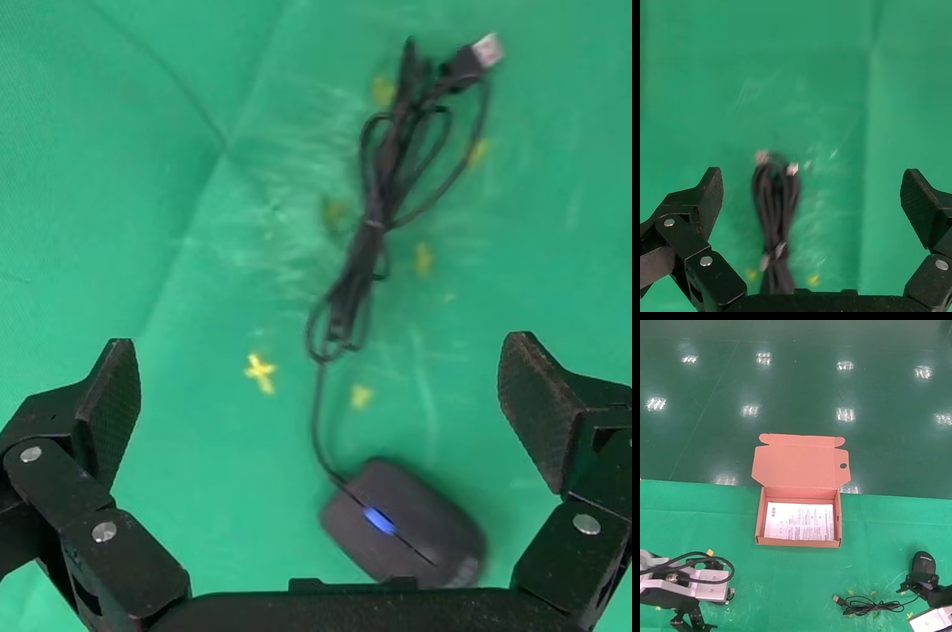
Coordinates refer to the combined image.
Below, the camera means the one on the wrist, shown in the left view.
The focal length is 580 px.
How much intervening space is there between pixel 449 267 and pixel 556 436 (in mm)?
186

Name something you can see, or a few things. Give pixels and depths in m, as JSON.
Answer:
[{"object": "mouse", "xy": [405, 521], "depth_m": 0.318}]

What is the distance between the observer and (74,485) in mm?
89

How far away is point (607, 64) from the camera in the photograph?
0.298 metres

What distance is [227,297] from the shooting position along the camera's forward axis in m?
0.269

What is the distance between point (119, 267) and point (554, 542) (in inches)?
8.44

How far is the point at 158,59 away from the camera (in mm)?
233

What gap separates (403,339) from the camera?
30.5 cm

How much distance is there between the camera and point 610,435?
11.1 centimetres

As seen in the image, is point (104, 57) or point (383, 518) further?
point (383, 518)

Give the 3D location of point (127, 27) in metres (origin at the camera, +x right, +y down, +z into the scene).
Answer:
(-0.076, -0.115, 0.226)

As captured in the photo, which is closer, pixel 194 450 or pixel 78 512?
pixel 78 512

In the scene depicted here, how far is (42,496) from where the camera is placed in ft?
0.283

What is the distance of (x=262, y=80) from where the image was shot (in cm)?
24.8

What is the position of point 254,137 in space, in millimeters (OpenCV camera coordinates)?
(-27, -79, 253)

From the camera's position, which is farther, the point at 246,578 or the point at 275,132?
the point at 246,578

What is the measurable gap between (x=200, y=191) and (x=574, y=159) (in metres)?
0.195

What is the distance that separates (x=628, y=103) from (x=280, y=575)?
317mm
